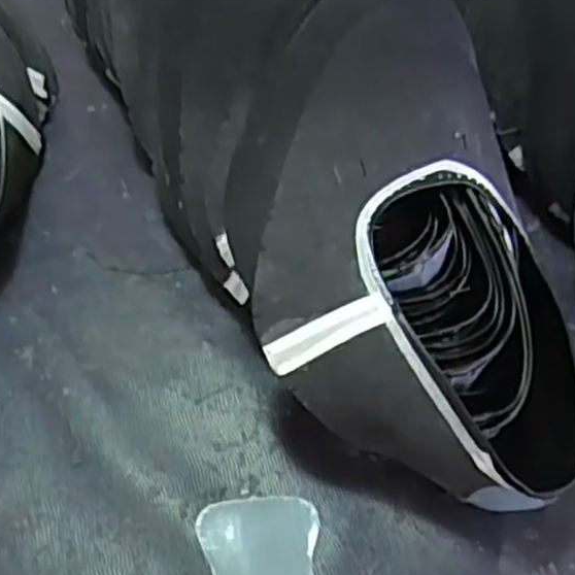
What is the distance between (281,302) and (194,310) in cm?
10.1

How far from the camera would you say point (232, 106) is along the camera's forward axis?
0.422 m

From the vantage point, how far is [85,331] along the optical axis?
0.446 m

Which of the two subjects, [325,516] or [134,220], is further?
[134,220]

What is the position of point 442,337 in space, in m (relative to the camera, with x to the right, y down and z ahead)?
(0.077, 0.025, 0.385)

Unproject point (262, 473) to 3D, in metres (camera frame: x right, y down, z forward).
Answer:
(-0.013, 0.096, 0.393)

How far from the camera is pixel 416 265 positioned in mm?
392

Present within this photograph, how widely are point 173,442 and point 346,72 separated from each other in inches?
8.13

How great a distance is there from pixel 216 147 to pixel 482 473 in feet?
0.709

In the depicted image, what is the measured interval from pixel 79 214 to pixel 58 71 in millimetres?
163

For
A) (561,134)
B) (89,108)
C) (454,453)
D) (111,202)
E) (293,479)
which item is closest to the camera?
(454,453)

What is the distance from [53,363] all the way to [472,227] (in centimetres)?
23.8

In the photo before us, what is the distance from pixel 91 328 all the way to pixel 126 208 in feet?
0.317

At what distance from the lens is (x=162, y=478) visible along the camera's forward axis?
1.275ft

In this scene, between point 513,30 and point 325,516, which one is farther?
point 513,30

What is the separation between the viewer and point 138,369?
42.9 cm

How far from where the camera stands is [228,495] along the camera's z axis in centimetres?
38.5

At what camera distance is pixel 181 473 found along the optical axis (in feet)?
1.280

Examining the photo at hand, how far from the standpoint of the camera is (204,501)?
381mm

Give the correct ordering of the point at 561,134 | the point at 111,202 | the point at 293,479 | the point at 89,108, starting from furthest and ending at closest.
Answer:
the point at 89,108 > the point at 111,202 > the point at 561,134 > the point at 293,479

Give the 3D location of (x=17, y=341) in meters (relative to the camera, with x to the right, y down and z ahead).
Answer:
(-0.153, 0.031, 0.441)

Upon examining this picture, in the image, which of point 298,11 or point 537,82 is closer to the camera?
point 298,11

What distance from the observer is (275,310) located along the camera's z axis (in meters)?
0.369
